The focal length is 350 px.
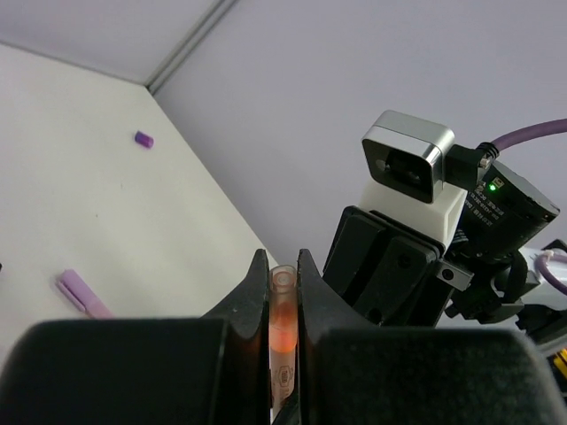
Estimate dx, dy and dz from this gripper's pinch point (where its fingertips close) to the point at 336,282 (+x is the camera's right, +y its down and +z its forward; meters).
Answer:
(0.029, 0.020, 0.048)

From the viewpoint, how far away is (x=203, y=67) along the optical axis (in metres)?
0.848

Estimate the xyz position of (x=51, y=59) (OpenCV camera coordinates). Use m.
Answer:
(-0.417, -0.272, 0.605)

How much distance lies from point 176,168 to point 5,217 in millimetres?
365

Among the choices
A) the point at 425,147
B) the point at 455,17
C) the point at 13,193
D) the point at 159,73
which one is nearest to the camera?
the point at 425,147

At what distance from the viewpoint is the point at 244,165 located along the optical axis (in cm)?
85.2

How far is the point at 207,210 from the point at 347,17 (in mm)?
505

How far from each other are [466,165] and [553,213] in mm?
96

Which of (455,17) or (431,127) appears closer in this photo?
(431,127)

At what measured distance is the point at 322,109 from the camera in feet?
2.554

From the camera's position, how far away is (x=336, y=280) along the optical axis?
19.7 centimetres

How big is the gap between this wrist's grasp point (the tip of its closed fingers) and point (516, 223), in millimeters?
162

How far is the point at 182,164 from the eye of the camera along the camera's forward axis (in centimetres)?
73.9

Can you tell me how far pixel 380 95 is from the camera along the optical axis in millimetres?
739

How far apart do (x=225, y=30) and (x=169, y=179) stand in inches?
16.09

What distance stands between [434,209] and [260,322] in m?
0.139

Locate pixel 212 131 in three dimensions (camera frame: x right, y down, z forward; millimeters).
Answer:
(-190, -205, 865)

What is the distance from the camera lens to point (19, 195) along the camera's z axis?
0.391 m

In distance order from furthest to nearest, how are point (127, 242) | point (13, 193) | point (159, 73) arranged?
1. point (159, 73)
2. point (127, 242)
3. point (13, 193)

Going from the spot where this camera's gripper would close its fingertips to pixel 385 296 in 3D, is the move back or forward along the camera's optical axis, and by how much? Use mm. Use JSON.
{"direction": "forward", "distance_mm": 30}

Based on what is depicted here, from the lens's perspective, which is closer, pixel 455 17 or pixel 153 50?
pixel 455 17

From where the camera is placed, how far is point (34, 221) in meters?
0.385

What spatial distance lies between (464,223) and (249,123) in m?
0.675

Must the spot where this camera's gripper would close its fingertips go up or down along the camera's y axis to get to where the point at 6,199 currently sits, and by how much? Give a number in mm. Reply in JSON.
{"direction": "up", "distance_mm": 34}

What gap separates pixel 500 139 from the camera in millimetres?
177

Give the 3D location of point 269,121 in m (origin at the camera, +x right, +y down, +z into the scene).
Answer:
(-0.044, -0.217, 0.819)

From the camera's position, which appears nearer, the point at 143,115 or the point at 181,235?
the point at 181,235
